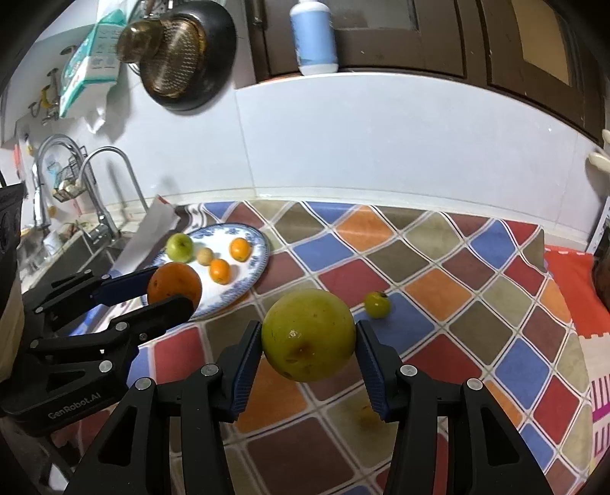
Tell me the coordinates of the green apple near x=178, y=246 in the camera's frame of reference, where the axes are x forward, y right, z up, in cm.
(33.1, -20.4, 2.4)

